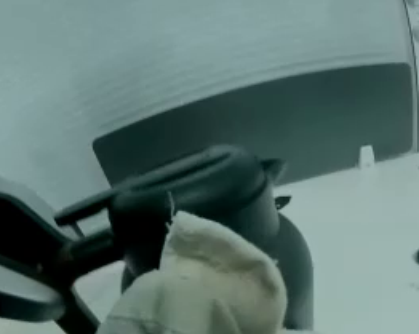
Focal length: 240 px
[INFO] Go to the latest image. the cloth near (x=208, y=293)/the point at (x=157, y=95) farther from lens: The point at (x=157, y=95)
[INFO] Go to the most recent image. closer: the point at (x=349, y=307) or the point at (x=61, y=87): The point at (x=349, y=307)
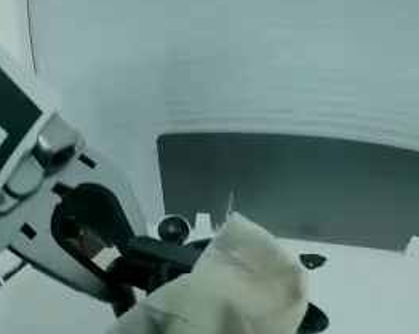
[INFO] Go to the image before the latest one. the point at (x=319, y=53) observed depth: 57 centimetres
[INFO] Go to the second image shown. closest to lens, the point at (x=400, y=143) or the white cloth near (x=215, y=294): The white cloth near (x=215, y=294)
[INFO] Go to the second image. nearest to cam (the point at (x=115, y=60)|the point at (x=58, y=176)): The point at (x=58, y=176)
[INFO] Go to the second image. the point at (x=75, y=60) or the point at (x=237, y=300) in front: The point at (x=237, y=300)
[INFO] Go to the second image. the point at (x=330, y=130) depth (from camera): 52 centimetres
